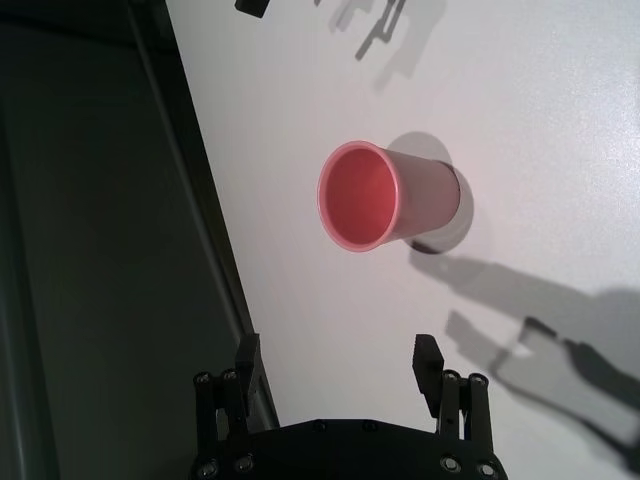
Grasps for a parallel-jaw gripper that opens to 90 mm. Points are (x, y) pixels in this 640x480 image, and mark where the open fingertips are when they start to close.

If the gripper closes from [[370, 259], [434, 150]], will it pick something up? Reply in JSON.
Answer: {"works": true}

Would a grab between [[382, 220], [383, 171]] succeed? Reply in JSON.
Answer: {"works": false, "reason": "misses"}

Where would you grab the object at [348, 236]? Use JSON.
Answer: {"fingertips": [[382, 263], [384, 126]]}

